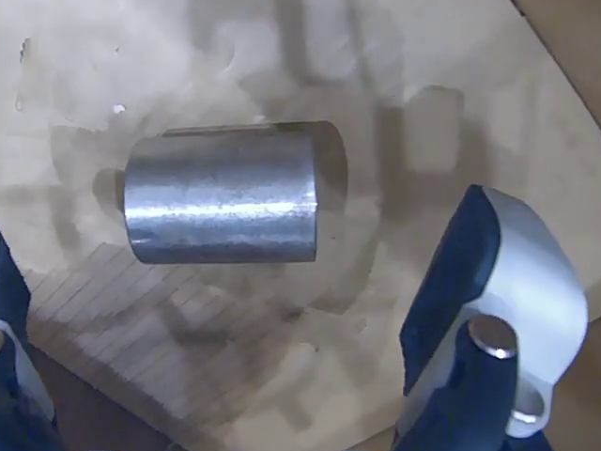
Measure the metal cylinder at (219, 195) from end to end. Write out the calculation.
True span: about 5.4 cm
Endpoints: (123, 197), (316, 194)
Span in the image = sqrt((316 - 123)^2 + (197 - 194)^2) = 193 px
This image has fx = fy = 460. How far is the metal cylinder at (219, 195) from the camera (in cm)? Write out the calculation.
Depth = focal length * true span / span in the image = 460 * 5.4 / 193 = 12.9 cm
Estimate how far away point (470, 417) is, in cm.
6.5
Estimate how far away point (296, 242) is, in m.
0.127
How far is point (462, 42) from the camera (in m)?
0.132
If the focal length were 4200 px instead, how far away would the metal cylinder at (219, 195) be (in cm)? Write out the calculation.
Depth = focal length * true span / span in the image = 4200 * 5.4 / 193 = 117.5 cm
